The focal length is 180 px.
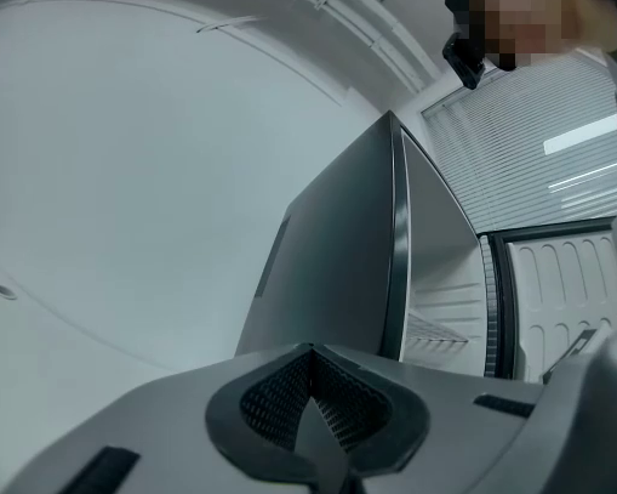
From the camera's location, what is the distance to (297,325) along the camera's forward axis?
18.3cm

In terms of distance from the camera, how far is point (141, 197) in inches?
13.46

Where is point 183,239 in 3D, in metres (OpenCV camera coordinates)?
(-0.289, -0.019, 0.377)

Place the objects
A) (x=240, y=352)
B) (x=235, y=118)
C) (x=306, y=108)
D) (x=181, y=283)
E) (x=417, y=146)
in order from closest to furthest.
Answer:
(x=417, y=146) → (x=240, y=352) → (x=181, y=283) → (x=235, y=118) → (x=306, y=108)

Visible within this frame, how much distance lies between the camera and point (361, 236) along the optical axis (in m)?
0.160

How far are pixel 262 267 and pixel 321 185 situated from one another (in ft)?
0.845

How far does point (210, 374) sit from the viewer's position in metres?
0.062

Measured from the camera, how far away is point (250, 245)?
0.456 m

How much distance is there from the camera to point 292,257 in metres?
0.289

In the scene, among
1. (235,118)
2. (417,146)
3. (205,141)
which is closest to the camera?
(417,146)

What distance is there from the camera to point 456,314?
0.344 metres

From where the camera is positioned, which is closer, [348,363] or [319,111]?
[348,363]

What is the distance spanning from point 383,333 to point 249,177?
0.527 meters

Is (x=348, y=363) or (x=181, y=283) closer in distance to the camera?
(x=348, y=363)

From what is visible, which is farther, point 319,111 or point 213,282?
point 319,111

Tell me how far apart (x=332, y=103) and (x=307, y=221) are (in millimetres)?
995

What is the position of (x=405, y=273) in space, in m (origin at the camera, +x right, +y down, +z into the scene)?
(0.072, 0.020, 0.126)

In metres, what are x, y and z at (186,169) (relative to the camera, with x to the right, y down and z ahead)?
(-0.324, -0.209, 0.415)

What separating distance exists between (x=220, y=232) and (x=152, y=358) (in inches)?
12.90

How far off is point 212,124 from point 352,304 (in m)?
0.655

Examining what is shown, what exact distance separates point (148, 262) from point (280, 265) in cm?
30.1

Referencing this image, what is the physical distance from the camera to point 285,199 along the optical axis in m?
0.550

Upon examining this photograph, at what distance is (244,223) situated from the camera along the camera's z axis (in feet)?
1.519
